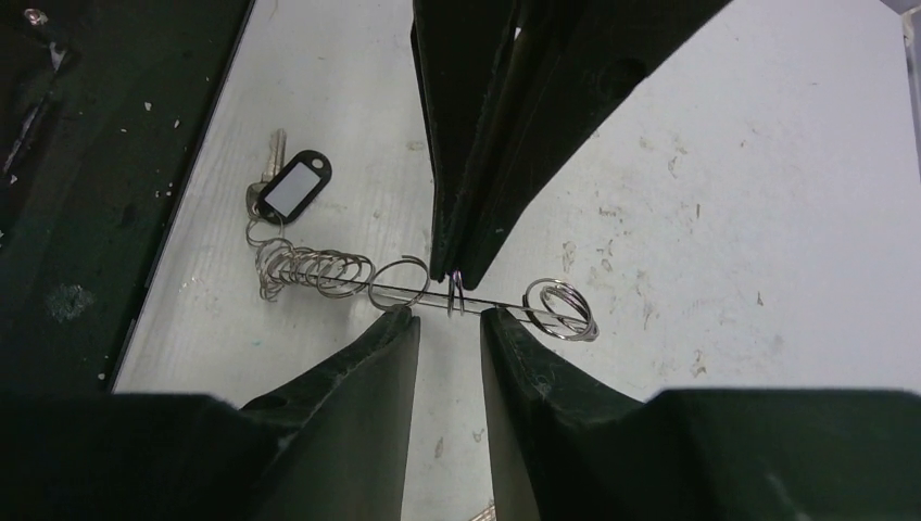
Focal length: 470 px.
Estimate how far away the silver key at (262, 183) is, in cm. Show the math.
True span: about 5.0 cm
Edges: (249, 214), (285, 131)
Apparent span = sqrt((285 - 249)^2 + (214 - 131)^2) = 90 px
Distance from the camera = focal length * true span / apparent span = 470 * 5.0 / 90 = 26.1 cm
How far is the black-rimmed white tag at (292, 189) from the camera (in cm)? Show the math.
True span: about 4.8 cm
Edges: (265, 219), (324, 156)
Apparent span = sqrt((324 - 265)^2 + (219 - 156)^2) = 86 px
Distance from the camera = focal length * true span / apparent span = 470 * 4.8 / 86 = 26.2 cm
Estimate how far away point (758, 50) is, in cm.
46.3
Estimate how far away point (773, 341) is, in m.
0.382
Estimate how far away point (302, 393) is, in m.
0.079
